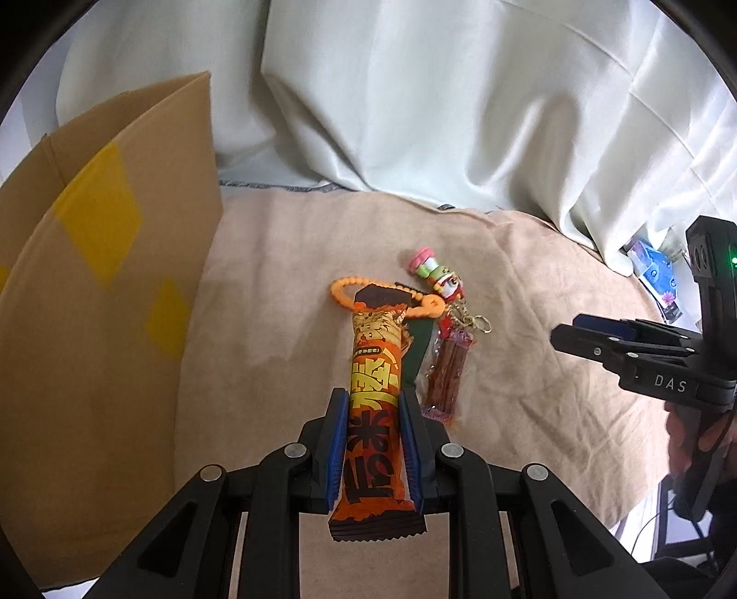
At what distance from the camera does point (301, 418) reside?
0.189m

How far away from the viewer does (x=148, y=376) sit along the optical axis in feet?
0.456

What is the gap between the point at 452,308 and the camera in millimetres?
256

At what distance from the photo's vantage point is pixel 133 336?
0.125 m

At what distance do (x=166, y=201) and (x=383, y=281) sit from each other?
196mm

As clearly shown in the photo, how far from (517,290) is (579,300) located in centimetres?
11.9

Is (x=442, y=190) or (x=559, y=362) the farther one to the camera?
(x=442, y=190)

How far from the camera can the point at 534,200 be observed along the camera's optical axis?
34.6 centimetres

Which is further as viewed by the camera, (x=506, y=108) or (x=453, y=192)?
(x=453, y=192)

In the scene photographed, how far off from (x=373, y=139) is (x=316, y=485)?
1.056ft

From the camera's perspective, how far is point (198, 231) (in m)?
0.215

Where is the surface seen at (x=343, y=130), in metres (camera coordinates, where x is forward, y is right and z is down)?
(0.253, -0.028, -0.199)

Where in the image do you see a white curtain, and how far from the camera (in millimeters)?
(438, 92), 229 millimeters

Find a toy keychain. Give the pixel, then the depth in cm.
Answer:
(438, 279), 25.7 cm

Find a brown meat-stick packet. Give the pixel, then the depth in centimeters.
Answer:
[449, 373], 22.6 centimeters

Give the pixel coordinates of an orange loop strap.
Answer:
(350, 288)

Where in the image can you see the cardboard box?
[92,300]

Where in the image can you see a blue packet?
(654, 272)

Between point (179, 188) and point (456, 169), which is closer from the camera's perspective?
point (179, 188)

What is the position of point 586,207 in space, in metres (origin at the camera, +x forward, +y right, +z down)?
(0.312, 0.325, -0.169)

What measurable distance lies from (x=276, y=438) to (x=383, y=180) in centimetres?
29.8

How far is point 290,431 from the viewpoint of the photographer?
0.182 meters

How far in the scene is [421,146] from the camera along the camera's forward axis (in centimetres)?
28.7
